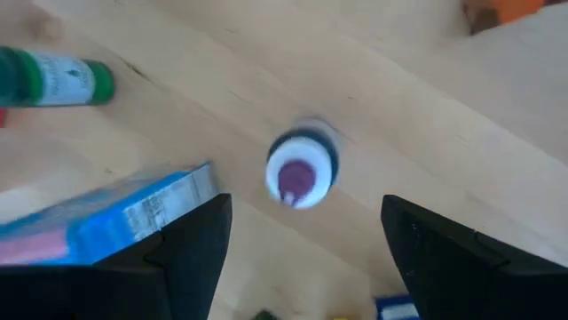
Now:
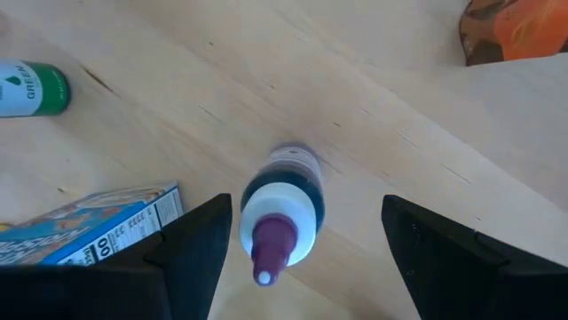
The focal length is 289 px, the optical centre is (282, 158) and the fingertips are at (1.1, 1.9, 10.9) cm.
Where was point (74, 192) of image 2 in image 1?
[119, 172]
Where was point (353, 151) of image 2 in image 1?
[365, 122]
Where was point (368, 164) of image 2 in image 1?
[380, 133]
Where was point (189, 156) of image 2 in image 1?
[219, 135]
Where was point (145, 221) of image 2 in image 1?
[185, 187]
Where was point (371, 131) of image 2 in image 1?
[381, 102]
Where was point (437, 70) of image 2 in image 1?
[441, 42]
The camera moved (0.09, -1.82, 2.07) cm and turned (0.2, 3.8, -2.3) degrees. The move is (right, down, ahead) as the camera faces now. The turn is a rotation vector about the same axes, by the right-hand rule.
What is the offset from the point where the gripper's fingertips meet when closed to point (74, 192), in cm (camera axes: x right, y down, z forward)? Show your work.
Same point in image 1: (119, 172)
Lens distortion: small
With the camera's turn undone = (119, 172) rotated by (-0.2, -3.8, 2.3) degrees = (92, 166)
Parallax in y = 166 - 192 = -26 px
Pixels from centre = 166 - 158 = 8 px
Depth = (focal length * move down - pixels from centre * move ahead) / parallax = (289 * (-1.82) - 8 * 2.07) / (-26) = (-525.98 - 16.56) / (-26) = -542.54 / (-26) = 20.9 cm
Right of the camera: about -15.2 cm
Down from the camera: about 2.5 cm
From the fingertips = (right, down, depth) - fingertips = (-15.2, 2.5, 20.9) - (1.1, 1.9, 10.9) = (-16.3, 0.6, 10.0) cm
Is that point where the fingertips would close? no
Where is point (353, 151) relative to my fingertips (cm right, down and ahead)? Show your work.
Same point in image 1: (365, 122)
Lens distortion: small
With the camera's turn undone = (365, 122) rotated by (-0.2, -3.8, 2.3) degrees = (346, 127)
Parallax in y = 127 - 151 = -24 px
Pixels from centre = 127 - 158 = -31 px
Depth = (focal length * move down - pixels from centre * move ahead) / parallax = (289 * (-1.82) - (-31) * 2.07) / (-24) = (-525.98 - (-64.17)) / (-24) = -461.81 / (-24) = 19.2 cm
Right of the camera = (x - centre x) * depth / focal length = (353 - 282) * 19.2 / 289 = 4.7 cm
Down from the camera = (y - centre y) * depth / focal length = (151 - 158) * 19.2 / 289 = -0.5 cm
From the fingertips = (right, down, depth) - fingertips = (4.7, -0.5, 19.2) - (1.1, 1.9, 10.9) = (3.6, -2.4, 8.3) cm
Is that point where the fingertips would close? no
